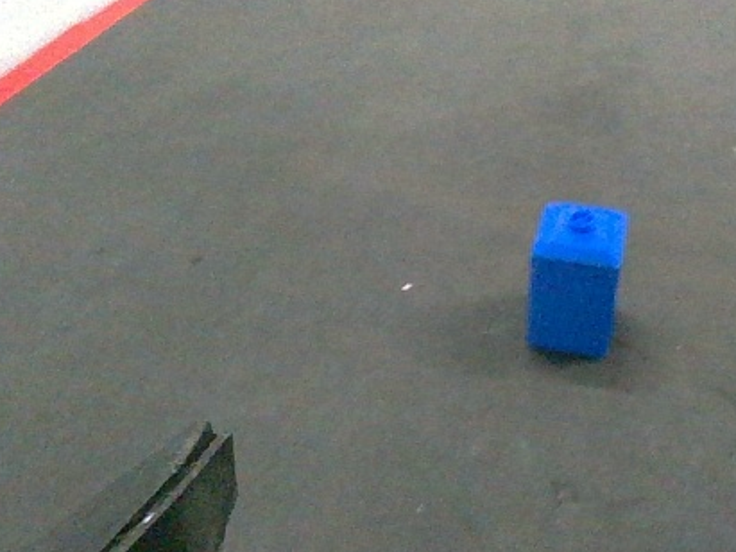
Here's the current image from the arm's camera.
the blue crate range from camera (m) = 0.367
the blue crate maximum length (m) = 0.083
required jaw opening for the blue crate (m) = 0.042
